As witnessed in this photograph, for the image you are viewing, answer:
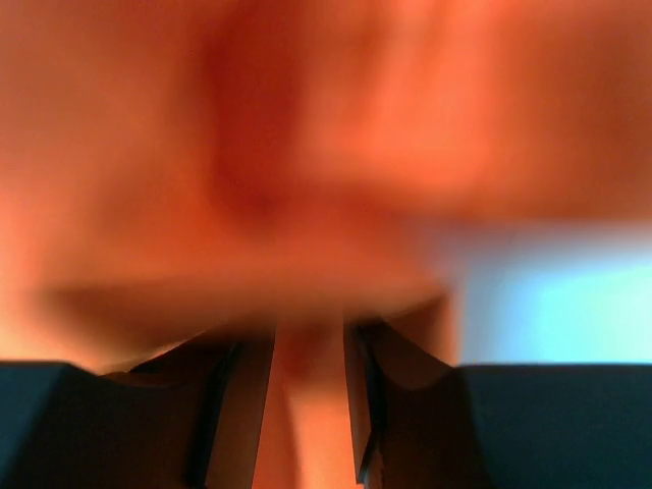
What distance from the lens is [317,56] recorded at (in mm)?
99

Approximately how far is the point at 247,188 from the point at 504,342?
0.092 metres

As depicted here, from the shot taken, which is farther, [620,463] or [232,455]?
[232,455]

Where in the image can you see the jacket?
[306,153]

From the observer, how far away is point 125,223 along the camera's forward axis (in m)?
0.115

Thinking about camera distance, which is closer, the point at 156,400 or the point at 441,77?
the point at 156,400

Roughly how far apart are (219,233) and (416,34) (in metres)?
0.073

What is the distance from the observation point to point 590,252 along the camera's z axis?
0.366ft

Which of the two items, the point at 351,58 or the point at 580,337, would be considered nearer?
the point at 351,58

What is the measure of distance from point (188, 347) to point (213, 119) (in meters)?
0.060

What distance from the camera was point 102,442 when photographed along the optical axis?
0.042 m

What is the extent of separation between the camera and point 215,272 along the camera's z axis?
115 mm

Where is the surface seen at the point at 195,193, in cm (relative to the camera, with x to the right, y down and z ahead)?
(-3.7, -1.6, 11.3)

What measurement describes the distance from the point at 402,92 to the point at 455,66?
0.047 feet

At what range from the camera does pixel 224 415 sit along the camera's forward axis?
77 mm

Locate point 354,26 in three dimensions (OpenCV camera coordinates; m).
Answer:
(0.007, -0.054, 0.096)

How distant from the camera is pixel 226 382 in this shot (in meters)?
0.078

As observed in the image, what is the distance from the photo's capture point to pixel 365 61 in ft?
0.327
